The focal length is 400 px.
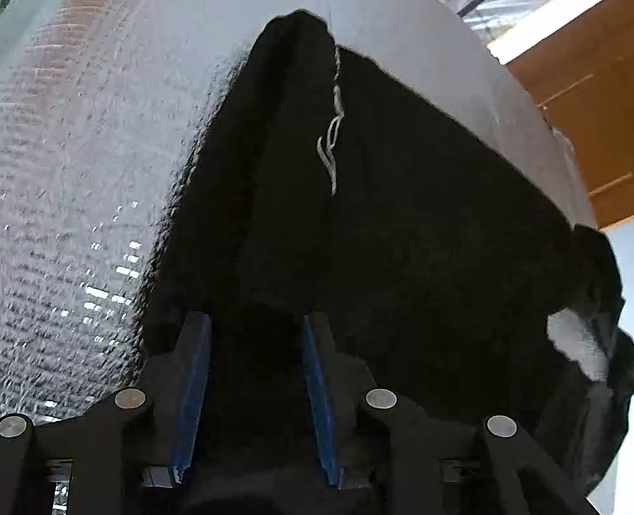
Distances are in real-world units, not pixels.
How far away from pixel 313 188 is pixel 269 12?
5.13 inches

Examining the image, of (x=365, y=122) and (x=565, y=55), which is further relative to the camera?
(x=565, y=55)

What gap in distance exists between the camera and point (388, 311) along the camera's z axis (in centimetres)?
19.4

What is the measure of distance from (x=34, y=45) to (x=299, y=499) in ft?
0.67

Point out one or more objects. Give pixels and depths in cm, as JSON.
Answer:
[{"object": "silver mat", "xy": [4, 227], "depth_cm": 9.9}, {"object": "black garment", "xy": [392, 227], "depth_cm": 21.2}]

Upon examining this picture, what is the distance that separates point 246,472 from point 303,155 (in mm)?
123

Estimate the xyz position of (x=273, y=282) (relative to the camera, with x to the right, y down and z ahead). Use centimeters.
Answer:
(-1.5, 0.8, 13.7)

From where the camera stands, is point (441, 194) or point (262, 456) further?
point (441, 194)

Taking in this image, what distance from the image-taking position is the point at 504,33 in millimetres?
1585

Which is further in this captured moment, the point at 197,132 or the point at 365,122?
the point at 365,122

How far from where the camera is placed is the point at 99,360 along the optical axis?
0.11 m

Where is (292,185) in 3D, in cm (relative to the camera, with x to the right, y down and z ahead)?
(-0.9, -2.8, 15.4)

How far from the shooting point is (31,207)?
0.11 m

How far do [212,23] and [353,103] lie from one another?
0.305 feet

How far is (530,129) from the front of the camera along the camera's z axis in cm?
48.6

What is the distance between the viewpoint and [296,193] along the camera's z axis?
0.15 m

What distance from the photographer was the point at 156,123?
0.14 metres

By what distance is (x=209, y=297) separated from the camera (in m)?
0.13
